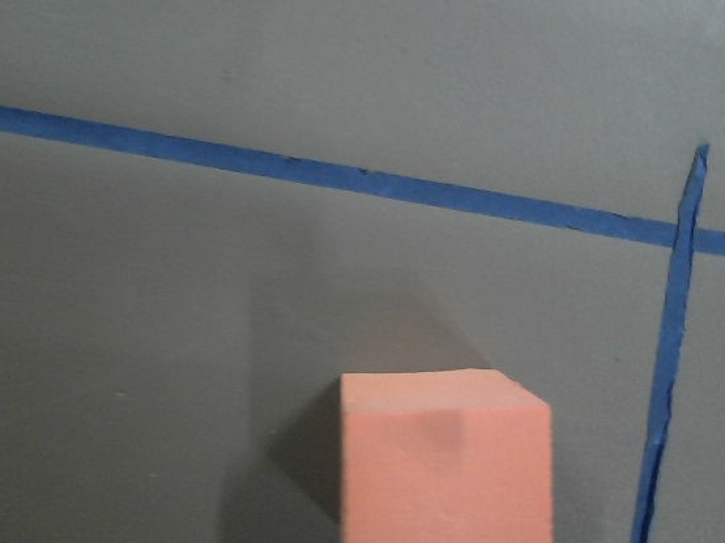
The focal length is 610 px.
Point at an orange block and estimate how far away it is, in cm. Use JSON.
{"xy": [450, 448], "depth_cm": 17.8}
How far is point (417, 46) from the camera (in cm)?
24.7
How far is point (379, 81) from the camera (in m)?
0.245
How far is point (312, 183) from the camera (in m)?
0.241
